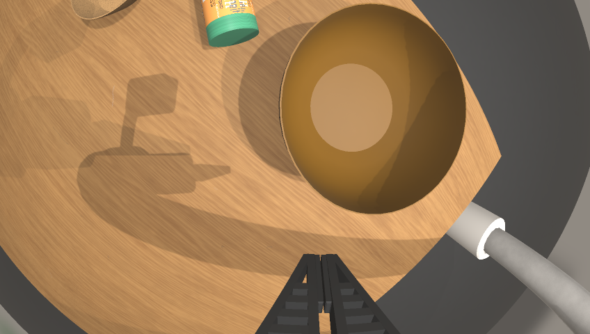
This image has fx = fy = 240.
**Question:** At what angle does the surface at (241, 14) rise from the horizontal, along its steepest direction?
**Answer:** approximately 28°

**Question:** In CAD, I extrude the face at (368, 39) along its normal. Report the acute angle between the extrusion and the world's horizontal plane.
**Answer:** approximately 34°

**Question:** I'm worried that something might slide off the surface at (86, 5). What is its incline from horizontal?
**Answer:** approximately 60°

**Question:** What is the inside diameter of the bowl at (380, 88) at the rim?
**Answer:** approximately 6.5 inches

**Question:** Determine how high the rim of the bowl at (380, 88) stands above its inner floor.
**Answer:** approximately 3.1 inches

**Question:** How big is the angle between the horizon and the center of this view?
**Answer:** approximately 73°

